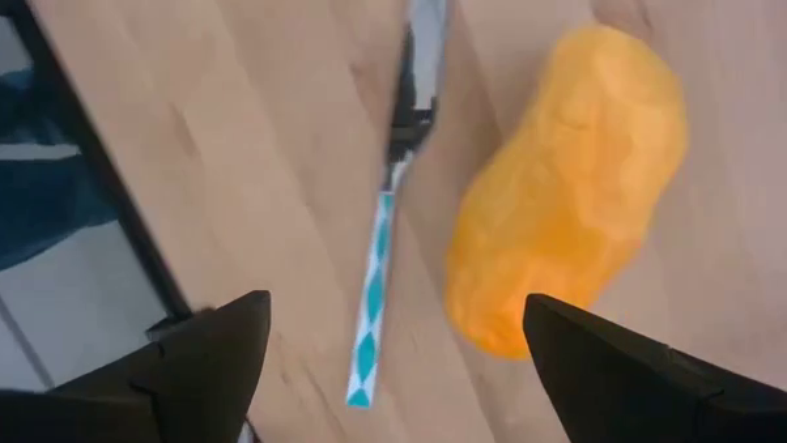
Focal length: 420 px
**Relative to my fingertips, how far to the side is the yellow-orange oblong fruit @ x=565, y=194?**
5.2 cm to the right.

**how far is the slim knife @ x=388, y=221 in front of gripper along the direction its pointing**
About 8.9 cm.

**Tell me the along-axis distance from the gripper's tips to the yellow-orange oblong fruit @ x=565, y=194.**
About 3.2 cm.

